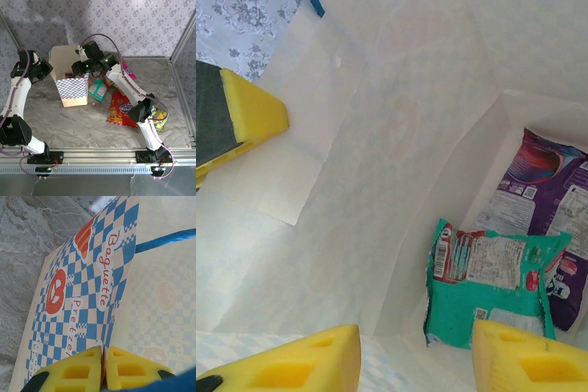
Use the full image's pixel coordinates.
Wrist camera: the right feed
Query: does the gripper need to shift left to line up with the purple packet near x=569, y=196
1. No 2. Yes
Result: 1. No
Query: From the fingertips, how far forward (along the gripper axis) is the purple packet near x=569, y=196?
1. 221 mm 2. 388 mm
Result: 1. 221 mm
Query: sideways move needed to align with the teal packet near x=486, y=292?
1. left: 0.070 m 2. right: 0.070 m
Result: 2. right: 0.070 m
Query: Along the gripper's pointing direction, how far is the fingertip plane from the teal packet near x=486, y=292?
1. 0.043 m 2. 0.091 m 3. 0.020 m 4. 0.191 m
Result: 4. 0.191 m
